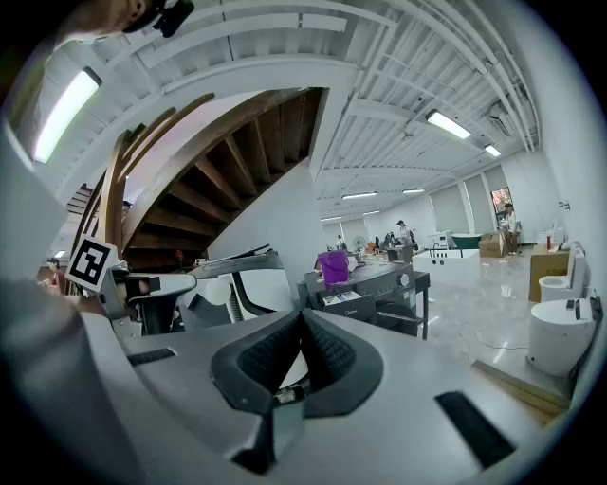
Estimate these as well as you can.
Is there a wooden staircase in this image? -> Yes
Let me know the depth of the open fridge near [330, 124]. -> No open fridge visible
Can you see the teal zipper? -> No
